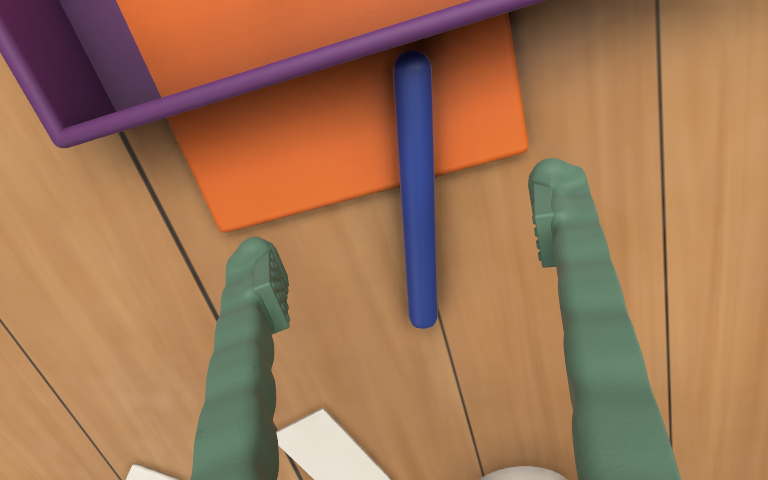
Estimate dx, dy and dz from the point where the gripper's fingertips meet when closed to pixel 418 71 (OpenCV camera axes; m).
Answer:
(0.009, -0.070, 0.026)

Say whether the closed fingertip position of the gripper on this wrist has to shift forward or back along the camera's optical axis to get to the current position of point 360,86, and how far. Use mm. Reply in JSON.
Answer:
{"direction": "forward", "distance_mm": 51}

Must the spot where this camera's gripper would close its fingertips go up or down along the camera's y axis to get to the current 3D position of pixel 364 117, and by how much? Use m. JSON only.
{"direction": "up", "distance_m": 0.058}

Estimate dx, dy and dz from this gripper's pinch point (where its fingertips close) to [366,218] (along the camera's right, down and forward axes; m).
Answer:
(-0.017, -0.008, 0.089)

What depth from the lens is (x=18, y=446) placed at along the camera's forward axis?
1.126 feet

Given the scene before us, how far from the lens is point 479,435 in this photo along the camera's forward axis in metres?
0.332

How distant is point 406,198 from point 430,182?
0.015 metres

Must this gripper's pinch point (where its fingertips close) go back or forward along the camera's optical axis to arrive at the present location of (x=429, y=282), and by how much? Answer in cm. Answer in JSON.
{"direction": "forward", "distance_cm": 8.2}

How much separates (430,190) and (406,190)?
1.2 centimetres

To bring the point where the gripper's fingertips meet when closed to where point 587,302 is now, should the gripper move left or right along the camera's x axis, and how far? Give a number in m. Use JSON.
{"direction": "right", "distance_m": 0.035}

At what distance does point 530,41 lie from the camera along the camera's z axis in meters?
0.222

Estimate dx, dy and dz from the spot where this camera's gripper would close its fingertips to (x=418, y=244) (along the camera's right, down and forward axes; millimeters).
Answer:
(12, 7, 69)

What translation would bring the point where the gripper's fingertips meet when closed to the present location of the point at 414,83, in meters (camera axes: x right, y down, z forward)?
(0.007, -0.066, 0.028)

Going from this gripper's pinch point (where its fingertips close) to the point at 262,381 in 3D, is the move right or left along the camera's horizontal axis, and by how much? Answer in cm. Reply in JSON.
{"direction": "left", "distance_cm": 3.5}

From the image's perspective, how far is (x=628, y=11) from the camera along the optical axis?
216 millimetres

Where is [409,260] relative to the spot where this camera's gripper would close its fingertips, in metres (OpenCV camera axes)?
(0.007, 0.016, 0.077)

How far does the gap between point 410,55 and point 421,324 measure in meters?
0.151

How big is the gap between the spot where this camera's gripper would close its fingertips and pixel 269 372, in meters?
0.079

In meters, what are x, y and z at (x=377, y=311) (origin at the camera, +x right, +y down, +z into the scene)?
(-0.004, 0.046, 0.288)

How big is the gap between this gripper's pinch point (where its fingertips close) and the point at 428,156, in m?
0.061
